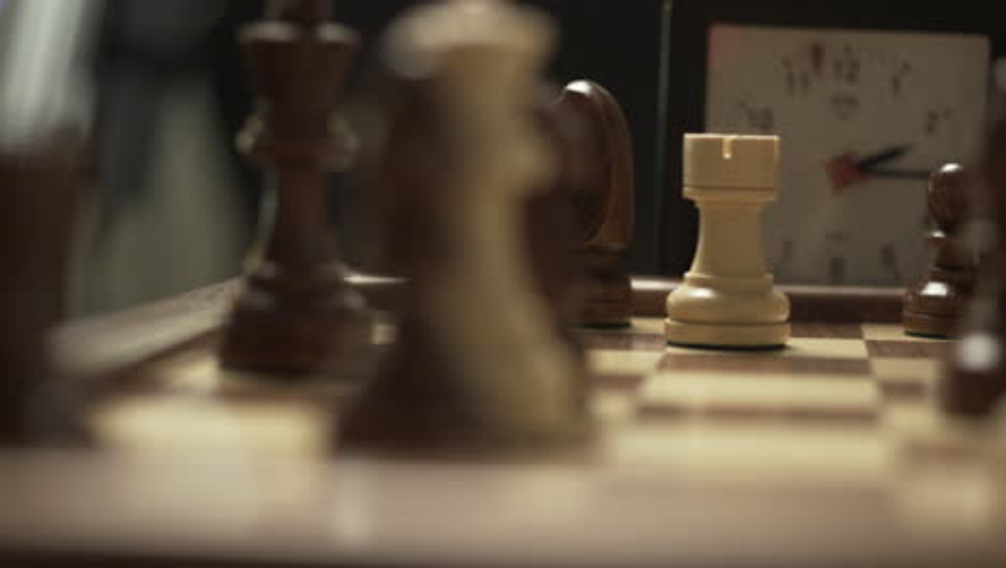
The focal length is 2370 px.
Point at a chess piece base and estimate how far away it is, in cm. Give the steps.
Location: (299, 328)
Endpoints: (226, 328), (370, 330)
Apparent span = √((370 - 226)² + (330 - 328)²) = 144 px
Physical span ≈ 3.2 cm
Depth = focal length · physical span / apparent span = 2370 · 3.2 / 144 = 52.7 cm
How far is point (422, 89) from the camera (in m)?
0.439
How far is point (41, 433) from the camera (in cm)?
44.3
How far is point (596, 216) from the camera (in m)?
0.622
